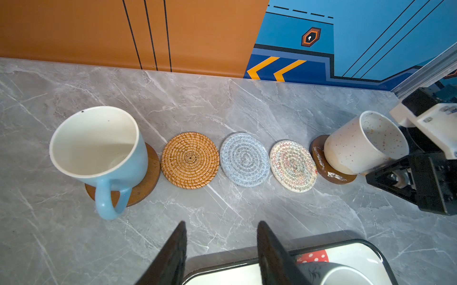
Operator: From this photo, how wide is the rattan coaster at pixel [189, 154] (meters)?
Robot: 0.105 m
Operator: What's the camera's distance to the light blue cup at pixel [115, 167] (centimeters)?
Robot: 16.6 cm
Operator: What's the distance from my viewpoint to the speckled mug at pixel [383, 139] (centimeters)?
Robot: 30.4 cm
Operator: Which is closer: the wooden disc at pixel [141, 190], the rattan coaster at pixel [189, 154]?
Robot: The wooden disc
